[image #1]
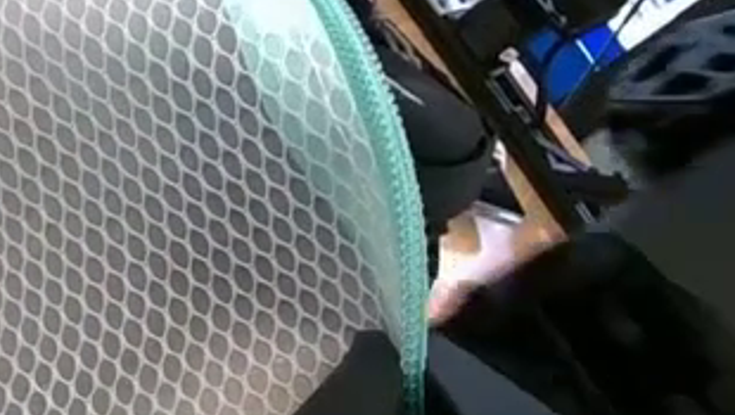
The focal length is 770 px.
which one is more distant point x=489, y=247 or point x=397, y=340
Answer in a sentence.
Between point x=397, y=340 and point x=489, y=247, the one that lies farther from the camera is point x=489, y=247.
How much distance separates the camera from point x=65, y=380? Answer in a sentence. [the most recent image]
Point x=65, y=380 appears at a camera distance of 109 mm.
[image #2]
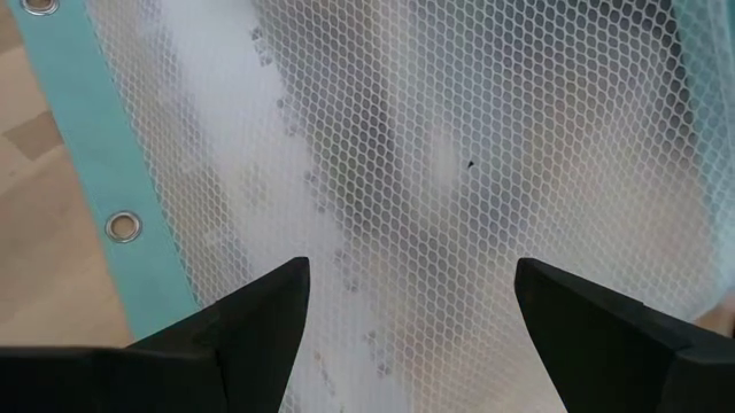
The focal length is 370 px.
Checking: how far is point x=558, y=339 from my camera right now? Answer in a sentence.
The camera is separated from point x=558, y=339 by 76 mm.
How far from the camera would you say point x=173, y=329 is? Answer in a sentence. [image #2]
The estimated depth of point x=173, y=329 from the camera is 63 mm.
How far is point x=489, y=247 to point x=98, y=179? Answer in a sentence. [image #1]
The distance of point x=489, y=247 from point x=98, y=179 is about 468 mm.
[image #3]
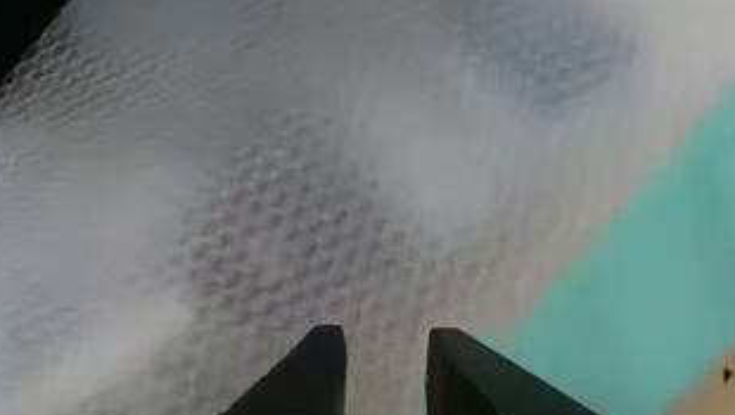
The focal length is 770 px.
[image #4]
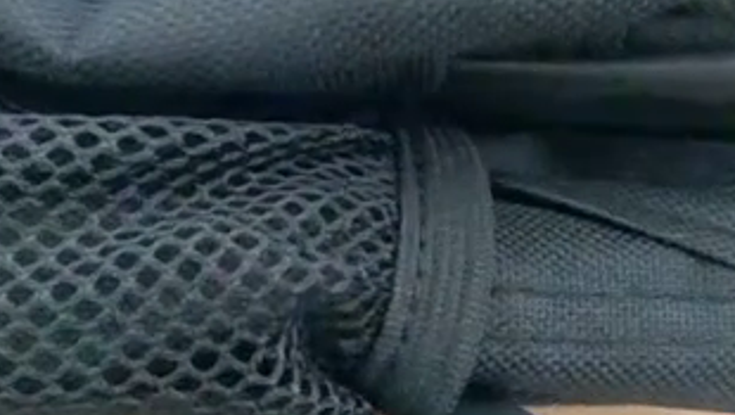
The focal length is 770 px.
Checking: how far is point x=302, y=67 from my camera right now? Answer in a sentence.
Measured from the camera, point x=302, y=67 is 81 mm away.
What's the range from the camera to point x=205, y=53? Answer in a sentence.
Point x=205, y=53 appears at a camera distance of 79 mm.
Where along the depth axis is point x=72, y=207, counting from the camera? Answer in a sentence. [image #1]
Point x=72, y=207 has a depth from the camera of 112 mm.
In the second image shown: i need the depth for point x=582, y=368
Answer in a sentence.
The image puts point x=582, y=368 at a depth of 69 mm.
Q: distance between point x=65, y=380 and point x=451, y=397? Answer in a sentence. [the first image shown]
The distance separating point x=65, y=380 and point x=451, y=397 is roughly 60 mm.
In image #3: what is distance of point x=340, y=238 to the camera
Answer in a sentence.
The depth of point x=340, y=238 is 158 mm.
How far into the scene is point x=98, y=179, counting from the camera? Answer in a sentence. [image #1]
Along the camera's viewing axis, point x=98, y=179 is 112 mm out.
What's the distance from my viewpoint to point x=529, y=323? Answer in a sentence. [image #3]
Measured from the camera, point x=529, y=323 is 148 mm away.
